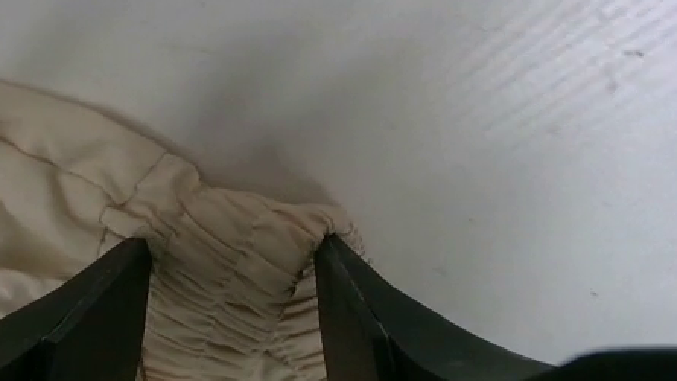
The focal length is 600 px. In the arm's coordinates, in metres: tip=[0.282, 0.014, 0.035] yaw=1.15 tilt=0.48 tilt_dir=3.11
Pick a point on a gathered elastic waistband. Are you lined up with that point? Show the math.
Gathered elastic waistband: at (227, 304)
Spot straight below the gripper: (232, 246)
Gap right in the picture ≈ -0.002 m
Gap up in the picture ≈ -0.016 m
Picture right, in the arm's axes = (cos(yaw), sin(yaw)) = (cos(1.15), sin(1.15)) = (0.408, 0.913)
Picture up, in the arm's axes = (-sin(yaw), cos(yaw)) = (-0.913, 0.408)
Move = gap right * picture right + gap up * picture up = -0.002 * (0.408, 0.913) + (-0.016) * (-0.913, 0.408) = (0.014, -0.008) m
New position = tip + move = (0.282, 0.014) + (0.014, -0.008) = (0.296, 0.006) m
Length of the move = sqrt(0.014^2 + (-0.008)^2) = 0.016 m
Lined up (within 0.02 m)? 0.016 < 0.02, so yes
